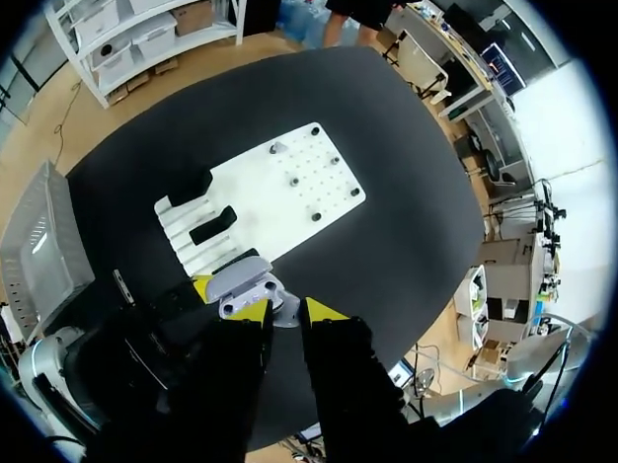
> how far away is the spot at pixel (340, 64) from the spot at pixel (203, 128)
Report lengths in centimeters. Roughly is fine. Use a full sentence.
A straight line from the spot at pixel (203, 128) to the spot at pixel (340, 64) would be 35 cm long.
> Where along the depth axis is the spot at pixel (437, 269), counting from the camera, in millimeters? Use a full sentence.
The distance between the lens and the spot at pixel (437, 269) is 390 mm.
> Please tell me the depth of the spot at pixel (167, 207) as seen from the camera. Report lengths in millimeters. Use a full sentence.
The distance from the camera to the spot at pixel (167, 207) is 244 mm.
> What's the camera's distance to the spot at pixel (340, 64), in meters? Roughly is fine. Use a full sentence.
In camera coordinates, the spot at pixel (340, 64) has a depth of 0.37 m.
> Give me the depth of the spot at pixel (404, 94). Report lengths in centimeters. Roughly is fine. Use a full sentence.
Seen from the camera, the spot at pixel (404, 94) lies at a depth of 43 cm.
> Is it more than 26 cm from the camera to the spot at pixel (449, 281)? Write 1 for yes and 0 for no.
1
